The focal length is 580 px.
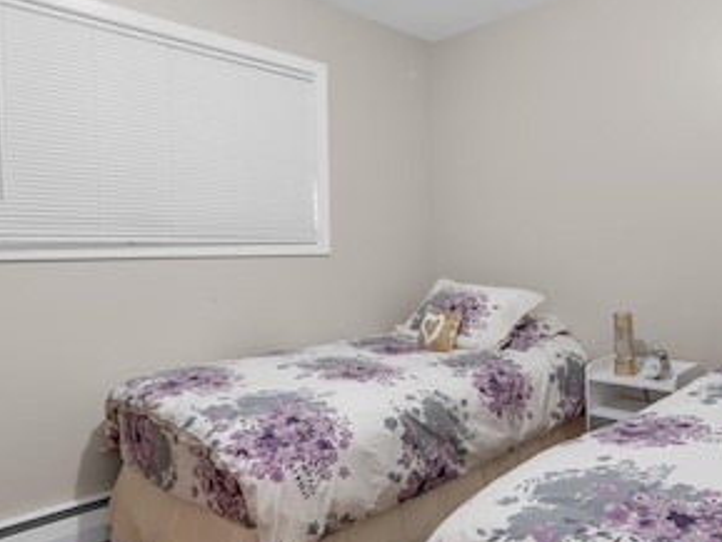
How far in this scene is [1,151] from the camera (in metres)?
2.26

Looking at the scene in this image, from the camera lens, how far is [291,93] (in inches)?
118

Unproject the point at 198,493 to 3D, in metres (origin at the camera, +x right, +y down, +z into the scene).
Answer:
(-0.46, 0.66, 1.85)

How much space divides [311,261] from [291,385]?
108cm

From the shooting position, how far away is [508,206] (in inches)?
126

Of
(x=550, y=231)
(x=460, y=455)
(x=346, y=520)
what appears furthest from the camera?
(x=550, y=231)

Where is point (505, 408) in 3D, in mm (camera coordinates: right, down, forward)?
(584, 533, 2240)

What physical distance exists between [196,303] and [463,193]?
1.65 meters

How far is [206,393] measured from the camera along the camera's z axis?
203 centimetres

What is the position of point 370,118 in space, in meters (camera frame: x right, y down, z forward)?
(0.09, -0.87, 3.31)

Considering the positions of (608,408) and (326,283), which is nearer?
(608,408)

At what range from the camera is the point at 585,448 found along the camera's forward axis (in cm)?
132

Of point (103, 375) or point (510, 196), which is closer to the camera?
point (103, 375)

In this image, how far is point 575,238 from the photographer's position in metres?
2.88

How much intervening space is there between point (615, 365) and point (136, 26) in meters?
2.50

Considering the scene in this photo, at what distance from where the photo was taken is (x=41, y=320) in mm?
2332

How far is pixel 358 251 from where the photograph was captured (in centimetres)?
327

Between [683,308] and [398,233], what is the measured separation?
5.30 feet

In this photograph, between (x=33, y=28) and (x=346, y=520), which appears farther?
(x=33, y=28)

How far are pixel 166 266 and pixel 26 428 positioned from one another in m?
0.76

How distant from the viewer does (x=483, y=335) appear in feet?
8.93

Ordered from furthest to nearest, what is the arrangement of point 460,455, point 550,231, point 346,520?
point 550,231, point 460,455, point 346,520

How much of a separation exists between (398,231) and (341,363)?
1226 millimetres
